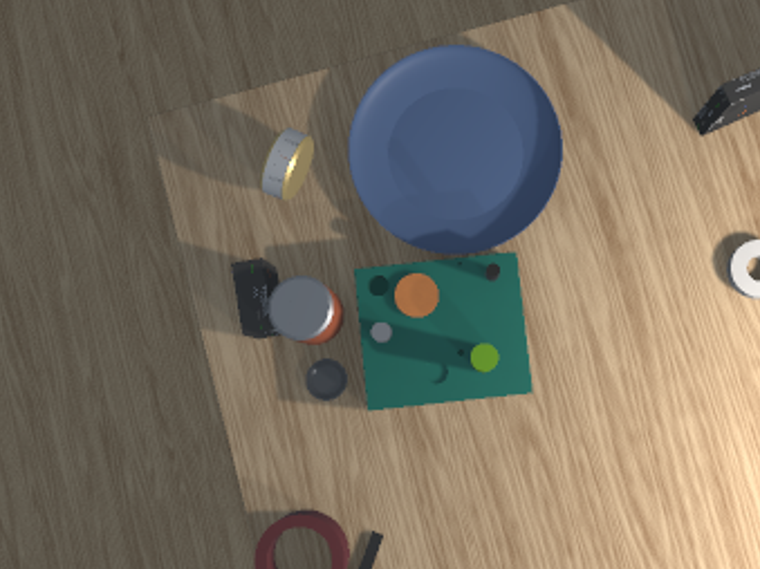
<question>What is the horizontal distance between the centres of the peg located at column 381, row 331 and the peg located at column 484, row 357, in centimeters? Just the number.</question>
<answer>12.4</answer>
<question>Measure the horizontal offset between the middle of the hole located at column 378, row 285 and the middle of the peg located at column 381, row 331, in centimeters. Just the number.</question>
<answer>5.6</answer>
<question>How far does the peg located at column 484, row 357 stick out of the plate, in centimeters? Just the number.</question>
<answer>5.6</answer>
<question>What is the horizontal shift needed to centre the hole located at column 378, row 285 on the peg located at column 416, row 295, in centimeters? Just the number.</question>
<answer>4.7</answer>
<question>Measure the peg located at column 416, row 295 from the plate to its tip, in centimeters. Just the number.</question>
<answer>0.7</answer>
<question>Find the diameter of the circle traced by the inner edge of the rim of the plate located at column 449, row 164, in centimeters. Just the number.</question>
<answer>26.3</answer>
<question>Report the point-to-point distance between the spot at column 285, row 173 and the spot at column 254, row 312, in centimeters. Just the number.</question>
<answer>16.8</answer>
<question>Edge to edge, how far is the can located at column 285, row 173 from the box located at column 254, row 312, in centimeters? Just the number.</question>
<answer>7.9</answer>
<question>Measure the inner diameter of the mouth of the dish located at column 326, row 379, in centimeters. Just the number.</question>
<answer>4.7</answer>
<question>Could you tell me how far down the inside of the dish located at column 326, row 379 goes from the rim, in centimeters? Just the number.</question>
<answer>0.7</answer>
